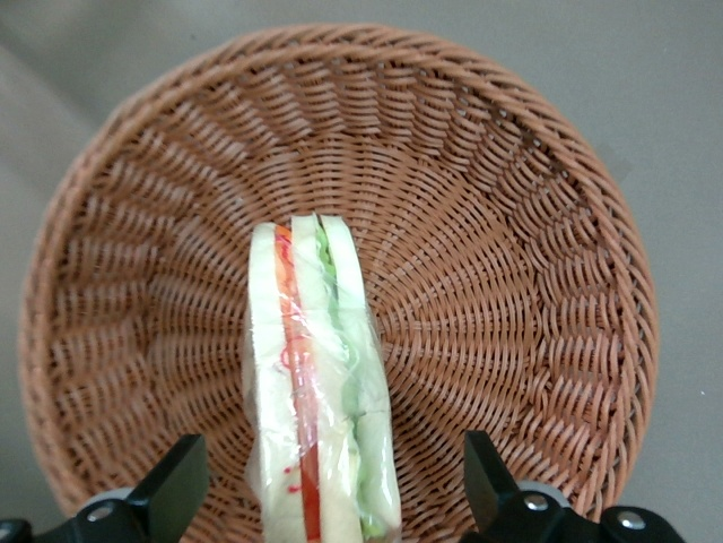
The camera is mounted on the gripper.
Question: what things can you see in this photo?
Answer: a wrapped sandwich in a round wicker basket, with two black gripper fingers at the bottom edge.

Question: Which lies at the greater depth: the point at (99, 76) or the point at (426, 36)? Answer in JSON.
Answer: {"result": "point at (99, 76)"}

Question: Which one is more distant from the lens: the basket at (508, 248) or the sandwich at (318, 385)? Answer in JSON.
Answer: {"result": "basket"}

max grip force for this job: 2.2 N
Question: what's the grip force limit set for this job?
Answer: the grip force limit is 2.2 N.

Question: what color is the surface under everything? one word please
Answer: gray

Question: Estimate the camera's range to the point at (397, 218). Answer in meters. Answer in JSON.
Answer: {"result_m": 0.24}

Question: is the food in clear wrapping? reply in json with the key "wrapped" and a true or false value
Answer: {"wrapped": true}

